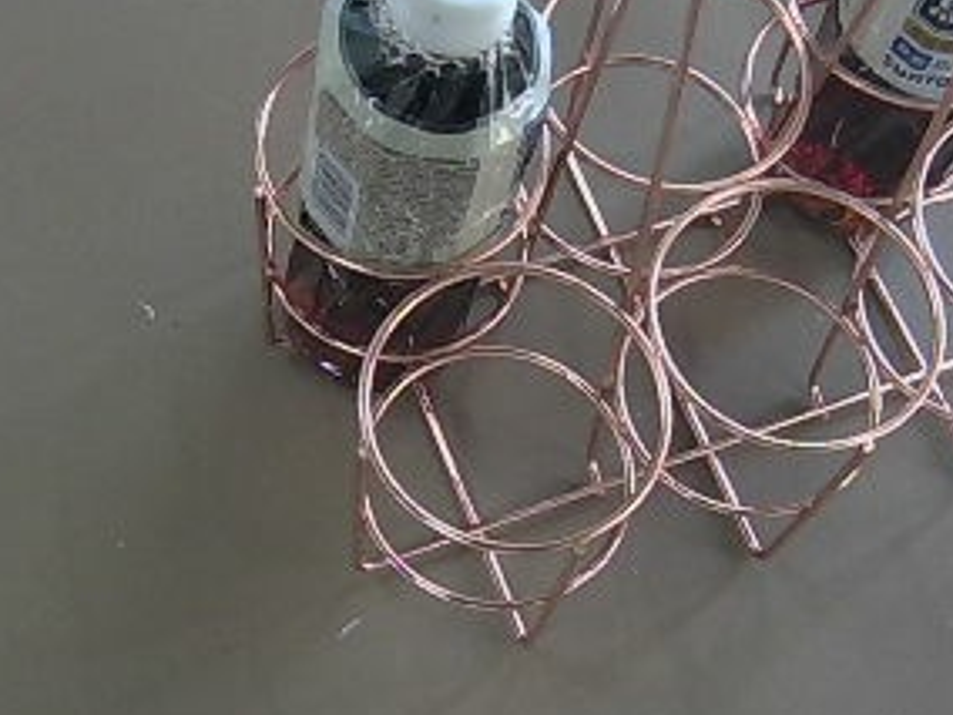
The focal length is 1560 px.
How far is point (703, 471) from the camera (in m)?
0.549
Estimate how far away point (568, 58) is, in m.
0.609
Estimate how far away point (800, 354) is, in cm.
56.9
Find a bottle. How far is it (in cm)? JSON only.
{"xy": [431, 52], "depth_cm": 36.9}
